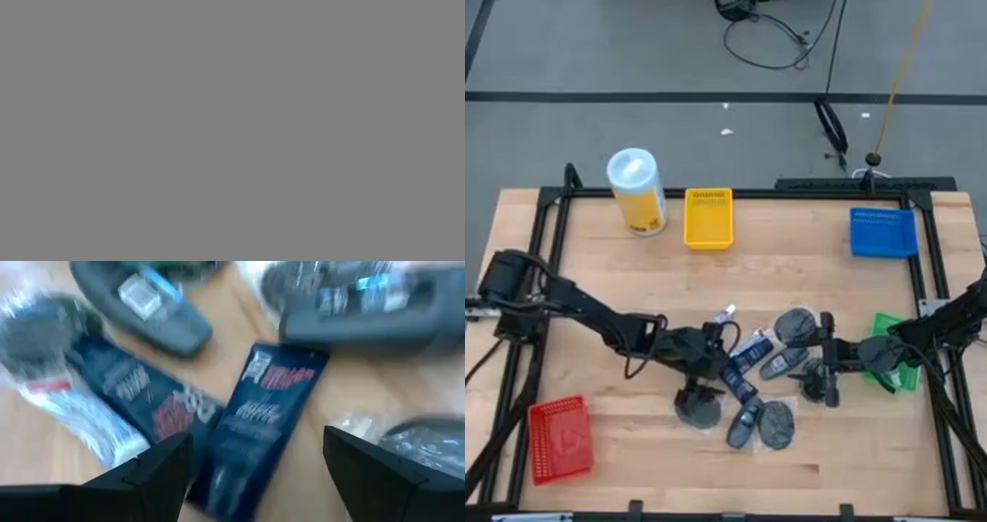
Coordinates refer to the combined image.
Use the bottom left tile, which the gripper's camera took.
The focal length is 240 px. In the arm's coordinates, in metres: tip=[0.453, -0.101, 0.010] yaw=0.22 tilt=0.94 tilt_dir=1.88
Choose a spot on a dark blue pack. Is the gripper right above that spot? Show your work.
Dark blue pack: pixel (254, 420)
Spot straight below the gripper: (256, 435)
Gap right in the picture ≈ 0.001 m
Gap up in the picture ≈ 0.007 m
Picture right, in the arm's axes = (cos(yaw), sin(yaw)) = (cos(0.22), sin(0.22)) = (0.976, 0.218)
Picture up, in the arm's axes = (-sin(yaw), cos(yaw)) = (-0.218, 0.976)
Move = gap right * picture right + gap up * picture up = 0.001 * (0.976, 0.218) + 0.007 * (-0.218, 0.976) = (-0.001, 0.007) m
Goal = tip + move = (0.453, -0.101) + (-0.001, 0.007) = (0.452, -0.094) m
Length of the move = sqrt((-0.001)^2 + 0.007^2) = 0.007 m
Lined up (within 0.02 m)? 0.007 < 0.02, so yes
